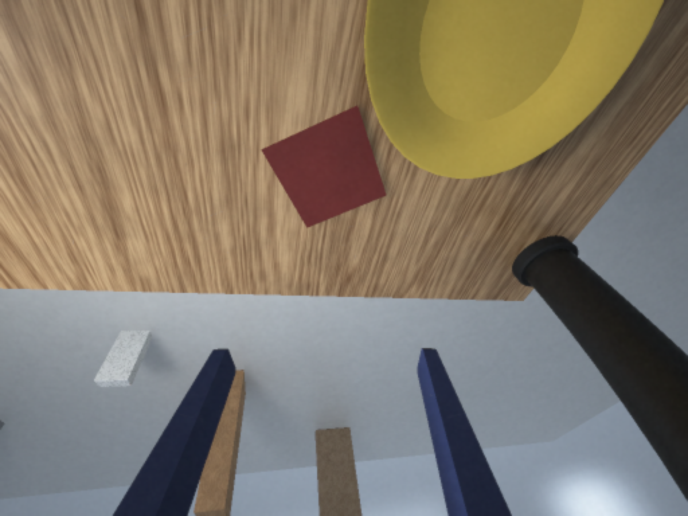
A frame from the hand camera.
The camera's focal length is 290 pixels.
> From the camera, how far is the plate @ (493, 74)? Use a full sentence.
The z-distance from the camera to the plate @ (493, 74) is 27.0 centimetres.
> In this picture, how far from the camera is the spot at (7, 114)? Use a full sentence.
The estimated depth of the spot at (7, 114) from the camera is 24.3 centimetres.
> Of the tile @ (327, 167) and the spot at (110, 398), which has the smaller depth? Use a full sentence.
Of the tile @ (327, 167) and the spot at (110, 398), the lower depth value goes to the tile @ (327, 167).
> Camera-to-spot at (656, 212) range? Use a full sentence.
The spot at (656, 212) lies at roughly 167.7 centimetres from the camera.
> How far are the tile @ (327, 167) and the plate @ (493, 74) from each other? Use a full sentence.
The real-world distance between the tile @ (327, 167) and the plate @ (493, 74) is approximately 18.0 centimetres.
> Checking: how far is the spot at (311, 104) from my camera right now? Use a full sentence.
The depth of the spot at (311, 104) is 26.9 centimetres.
